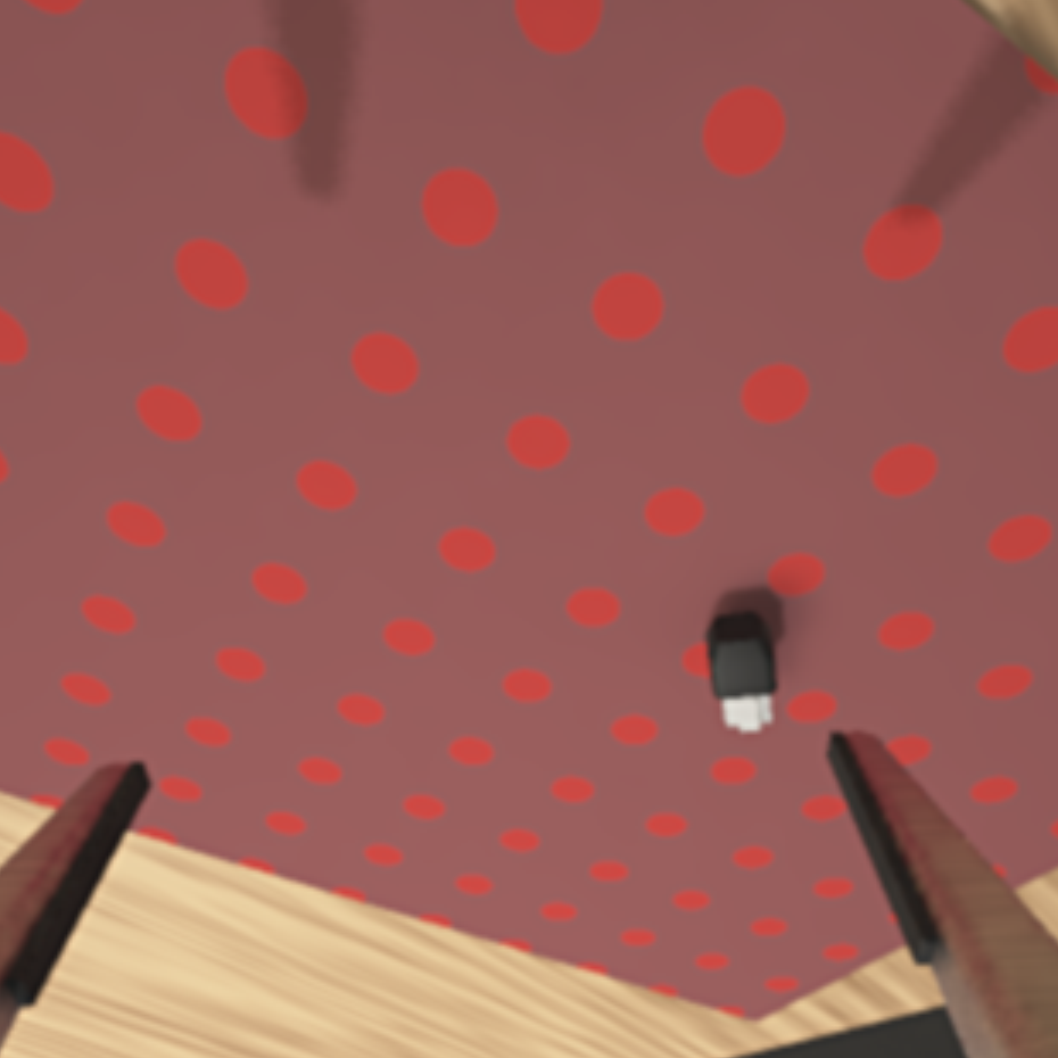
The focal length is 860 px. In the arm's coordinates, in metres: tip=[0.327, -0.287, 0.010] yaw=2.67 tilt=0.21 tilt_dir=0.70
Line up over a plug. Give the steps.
Plug: pixel (742, 667)
Where the gripper would land: (534, 431)
Error right in the picture ≈ 0.049 m
Error up in the picture ≈ -0.056 m
Picture right, in the arm's axes = (cos(yaw), sin(yaw)) = (cos(2.67), sin(2.67)) = (-0.891, 0.454)
Picture up, in the arm's axes = (-sin(yaw), cos(yaw)) = (-0.454, -0.891)
Move = error right × picture right + error up × picture up = 0.049 × (-0.891, 0.454) + (-0.056) × (-0.454, -0.891) = (-0.018, 0.072) m
Target = tip + move = (0.327, -0.287) + (-0.018, 0.072) = (0.309, -0.215) m
Length of the move = √((-0.018)² + 0.072²) = 0.074 m
Lined up to begin with (within 0.02 m)? 0.074 ≥ 0.02, so no
